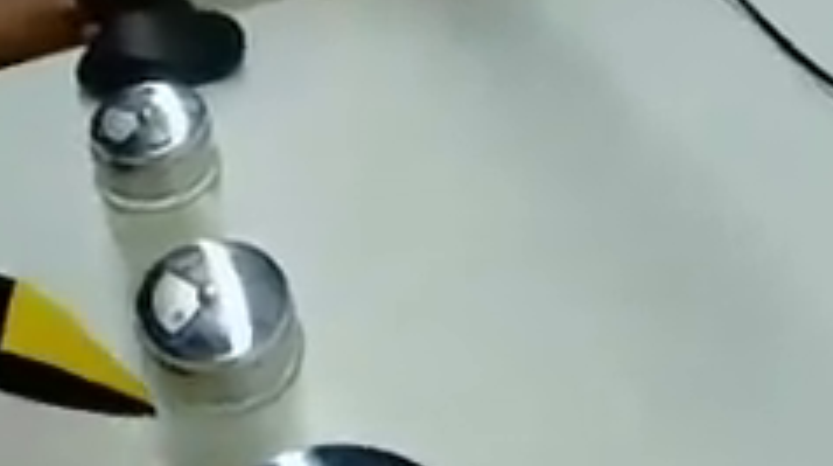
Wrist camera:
At what distance from the camera does the black mouse appear?
(a) 90 cm (b) 41 cm
-> b
Would you mind estimating how wide the shiny steel cap at pixel (152,127) is?
(a) 4 cm (b) 7 cm (c) 22 cm (d) 13 cm
-> a
What distance is the shiny steel cap at pixel (152,127) from the camera at?
(a) 39 cm (b) 25 cm
-> b
